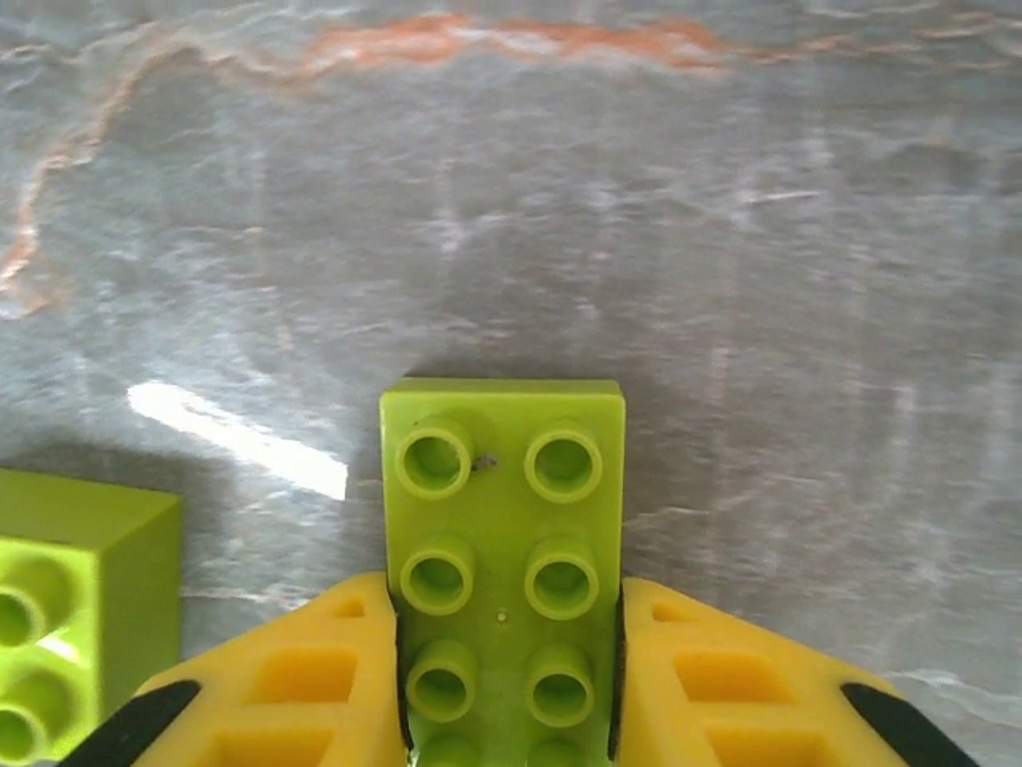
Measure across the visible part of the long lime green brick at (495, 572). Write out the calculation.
Physical size ≈ 3.1 cm
Edge pixels: (388, 572), (618, 572)
Apparent size = 618 - 388 = 230 px
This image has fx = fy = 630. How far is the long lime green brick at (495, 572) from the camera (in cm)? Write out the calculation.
Distance = focal length * physical size / apparent size = 630 * 3.1 / 230 = 8.5 cm
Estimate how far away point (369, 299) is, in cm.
8.8
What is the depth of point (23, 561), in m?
0.077
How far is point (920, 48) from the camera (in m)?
0.078
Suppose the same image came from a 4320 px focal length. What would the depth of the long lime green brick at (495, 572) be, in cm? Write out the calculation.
Distance = focal length * physical size / apparent size = 4320 * 3.1 / 230 = 58.2 cm
